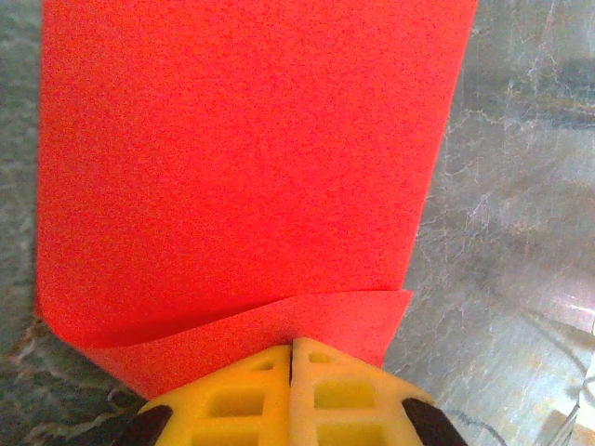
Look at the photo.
is the camera less than 32 mm away from the spot at (316, 405) Answer: nope
Is the spot at (392, 296) nearer to the camera than the spot at (477, 424), or the other way round? Answer: spot at (392, 296)
distance from camera to the spot at (182, 304) in mm? Number only. Answer: 70
How far off is the spot at (570, 372) from whoever took this picture in mm? Number only. Answer: 421
